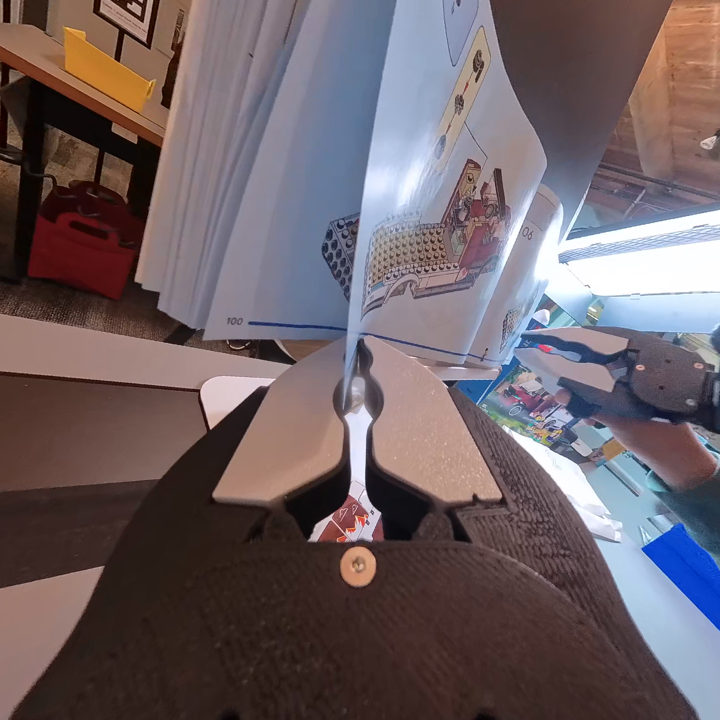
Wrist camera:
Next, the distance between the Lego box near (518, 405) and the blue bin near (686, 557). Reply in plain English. It's about 45.2 centimeters.
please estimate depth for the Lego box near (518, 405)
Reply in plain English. I'd say 61.2 centimeters.
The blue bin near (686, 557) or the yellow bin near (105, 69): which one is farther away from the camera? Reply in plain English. The yellow bin, it's more distant.
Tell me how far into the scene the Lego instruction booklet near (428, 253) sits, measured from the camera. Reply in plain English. Maybe 14.7 centimeters.
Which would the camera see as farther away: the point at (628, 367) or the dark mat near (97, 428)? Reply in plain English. Probably the point at (628, 367).
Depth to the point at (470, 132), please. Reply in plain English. It's roughly 13.4 centimeters from the lens.
